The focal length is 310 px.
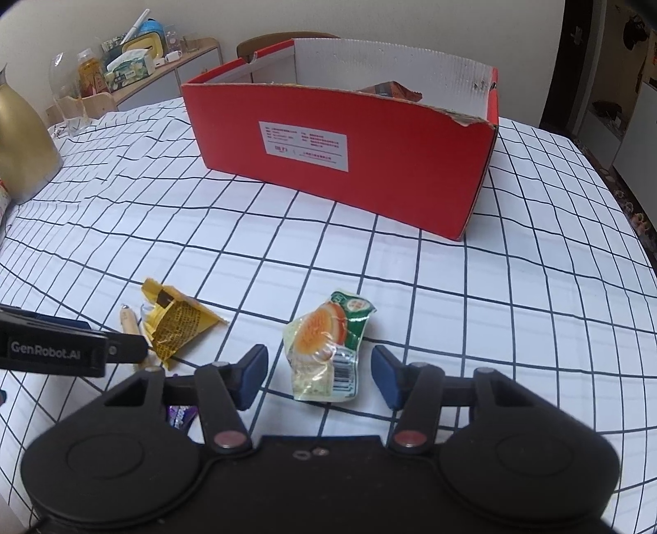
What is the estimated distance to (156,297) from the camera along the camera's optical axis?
166 millimetres

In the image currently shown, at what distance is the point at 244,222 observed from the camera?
25.8cm

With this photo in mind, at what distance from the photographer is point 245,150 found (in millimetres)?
265

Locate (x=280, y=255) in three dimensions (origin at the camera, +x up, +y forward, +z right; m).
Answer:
(0.019, 0.234, -0.032)

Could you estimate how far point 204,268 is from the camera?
0.231 metres

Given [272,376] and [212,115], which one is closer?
[272,376]

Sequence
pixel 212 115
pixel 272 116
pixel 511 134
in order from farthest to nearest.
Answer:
1. pixel 511 134
2. pixel 212 115
3. pixel 272 116

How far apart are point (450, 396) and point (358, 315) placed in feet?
0.263

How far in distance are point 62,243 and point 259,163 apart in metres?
0.261

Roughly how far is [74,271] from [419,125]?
13.32 inches

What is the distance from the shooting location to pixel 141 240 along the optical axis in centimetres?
25.6

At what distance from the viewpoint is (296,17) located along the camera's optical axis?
785 mm

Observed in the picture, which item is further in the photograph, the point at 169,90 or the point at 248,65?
the point at 169,90

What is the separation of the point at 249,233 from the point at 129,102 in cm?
71.3

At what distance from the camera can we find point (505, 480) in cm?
3.9

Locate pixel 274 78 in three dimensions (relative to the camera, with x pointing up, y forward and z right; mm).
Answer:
(270, 342, -64)

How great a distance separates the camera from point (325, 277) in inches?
8.58

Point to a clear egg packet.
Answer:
(325, 353)

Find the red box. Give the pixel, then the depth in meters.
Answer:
(349,148), 0.210 meters
